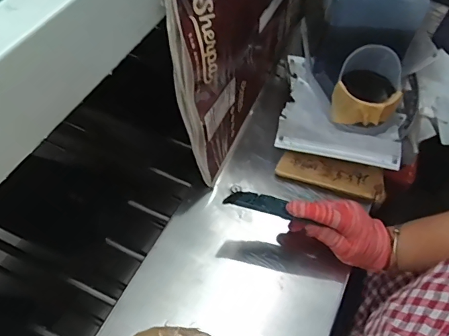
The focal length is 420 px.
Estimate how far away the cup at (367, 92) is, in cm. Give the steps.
Opposite edges: (366, 45), (366, 126)
True size ≈ 11.4 cm
Apparent size = 126 − 45 = 81 px
Distance = focal length × true size ÷ apparent size = 420 × 11.4 ÷ 81 = 59.1 cm
